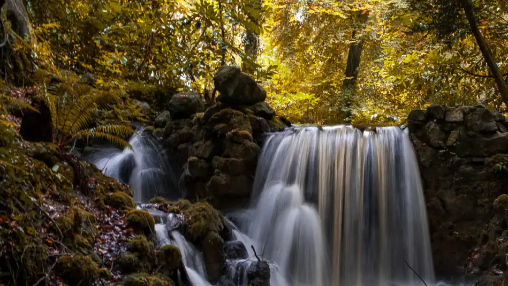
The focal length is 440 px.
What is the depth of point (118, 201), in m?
5.938
